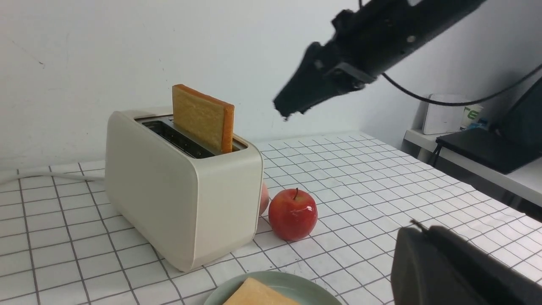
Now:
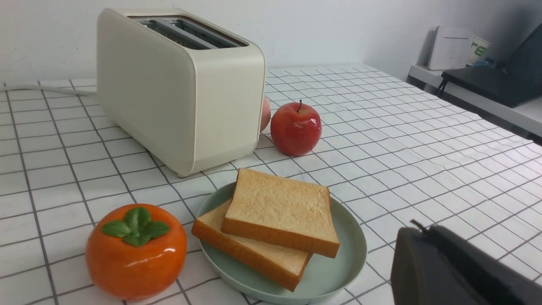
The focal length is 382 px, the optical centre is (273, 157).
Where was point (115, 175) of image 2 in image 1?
[118, 270]
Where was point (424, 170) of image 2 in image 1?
hidden
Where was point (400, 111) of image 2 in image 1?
[395, 184]
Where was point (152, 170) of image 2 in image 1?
[154, 264]
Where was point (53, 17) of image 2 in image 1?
[67, 108]
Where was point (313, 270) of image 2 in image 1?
out of view
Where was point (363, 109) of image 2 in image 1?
[359, 183]
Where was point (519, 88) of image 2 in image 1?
[512, 153]
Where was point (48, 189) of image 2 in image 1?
[54, 290]
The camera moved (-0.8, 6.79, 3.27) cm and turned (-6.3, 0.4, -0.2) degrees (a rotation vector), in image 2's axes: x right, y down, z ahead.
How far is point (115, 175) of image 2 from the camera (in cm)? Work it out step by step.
Match in image 1: (118, 270)
Lens distortion: small
With the camera's turn undone = (118, 270) rotated by (6.3, -0.4, 0.2) degrees = (119, 225)
Disparity in y = 225 - 175 = 50 px
Pixels from centre = 225 - 157 = 68 px
Depth = (focal length * move down - pixels from centre * move ahead) / disparity = (382 * 6.79 - 68 * 3.27) / 50 = (2593.78 - 222.36) / 50 = 2371.42 / 50 = 47.4 cm
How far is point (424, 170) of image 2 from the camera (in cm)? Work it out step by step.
Match in image 1: hidden, so can't triangulate
Depth ≈ 63.2 cm
